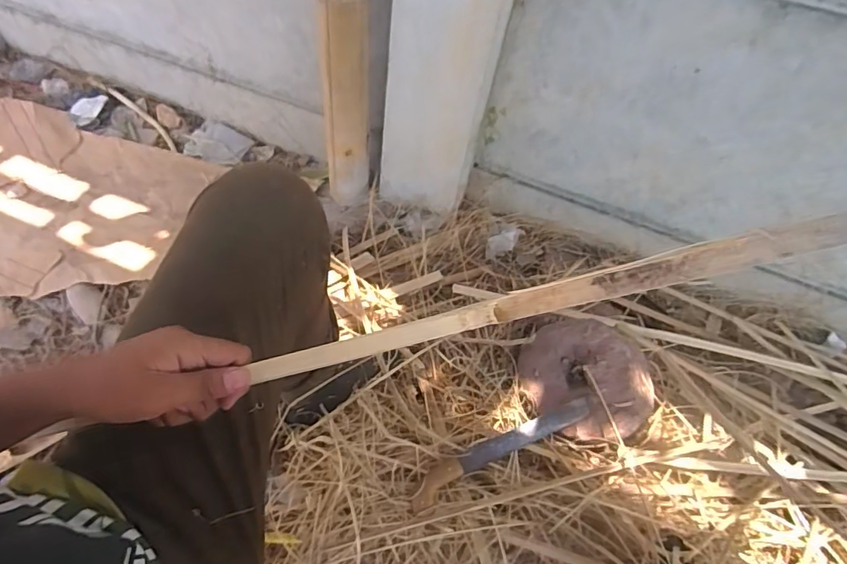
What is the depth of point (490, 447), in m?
0.755
